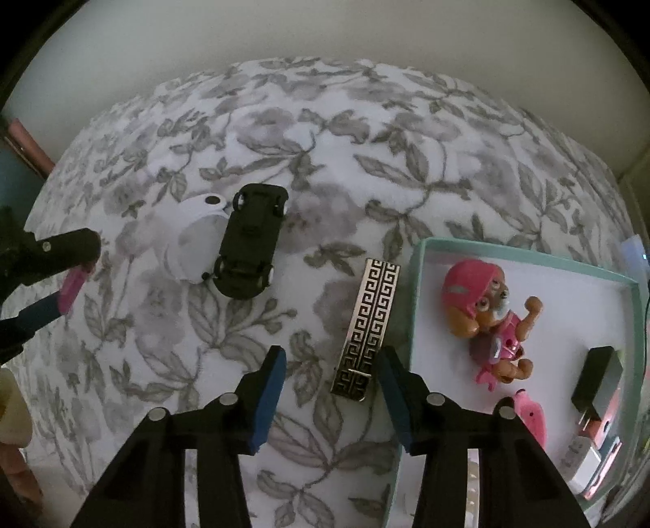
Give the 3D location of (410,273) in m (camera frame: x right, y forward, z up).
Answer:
(0.048, 0.144, 0.008)

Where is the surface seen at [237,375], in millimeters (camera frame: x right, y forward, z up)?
(-56, 140, -55)

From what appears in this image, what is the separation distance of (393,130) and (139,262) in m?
0.24

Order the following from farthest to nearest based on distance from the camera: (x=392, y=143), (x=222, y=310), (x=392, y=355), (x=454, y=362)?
1. (x=392, y=143)
2. (x=222, y=310)
3. (x=454, y=362)
4. (x=392, y=355)

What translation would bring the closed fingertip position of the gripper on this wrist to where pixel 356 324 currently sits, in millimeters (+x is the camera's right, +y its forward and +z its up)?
(13, 2, 16)

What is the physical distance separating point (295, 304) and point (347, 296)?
0.03 metres

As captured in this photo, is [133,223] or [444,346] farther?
[133,223]

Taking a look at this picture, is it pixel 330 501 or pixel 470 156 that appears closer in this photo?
pixel 330 501

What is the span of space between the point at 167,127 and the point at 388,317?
340 millimetres

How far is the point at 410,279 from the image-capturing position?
0.467 ft

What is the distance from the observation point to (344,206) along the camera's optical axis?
0.17 meters

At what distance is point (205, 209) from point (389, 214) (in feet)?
0.39

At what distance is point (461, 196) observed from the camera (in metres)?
0.16

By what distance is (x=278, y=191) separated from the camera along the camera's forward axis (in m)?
0.15

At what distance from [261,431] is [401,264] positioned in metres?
0.12

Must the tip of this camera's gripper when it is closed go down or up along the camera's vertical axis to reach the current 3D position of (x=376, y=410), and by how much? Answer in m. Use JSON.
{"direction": "down", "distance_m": 0.036}

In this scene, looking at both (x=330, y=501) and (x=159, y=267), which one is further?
(x=159, y=267)

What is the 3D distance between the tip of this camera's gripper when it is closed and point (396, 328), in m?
0.04

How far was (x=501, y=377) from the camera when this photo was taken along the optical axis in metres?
0.12

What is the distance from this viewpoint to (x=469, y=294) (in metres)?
0.11

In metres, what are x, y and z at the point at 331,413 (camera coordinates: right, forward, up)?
(0.001, 0.132, -0.074)

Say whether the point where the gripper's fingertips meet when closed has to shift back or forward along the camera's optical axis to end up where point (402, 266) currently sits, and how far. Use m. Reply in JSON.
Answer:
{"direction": "forward", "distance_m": 0.024}

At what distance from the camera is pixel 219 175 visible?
0.18 meters

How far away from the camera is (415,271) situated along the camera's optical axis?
12.9 centimetres

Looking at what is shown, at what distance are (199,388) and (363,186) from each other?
0.591 feet

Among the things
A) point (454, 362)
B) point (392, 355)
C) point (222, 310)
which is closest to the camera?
point (392, 355)

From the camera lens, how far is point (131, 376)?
0.461 feet
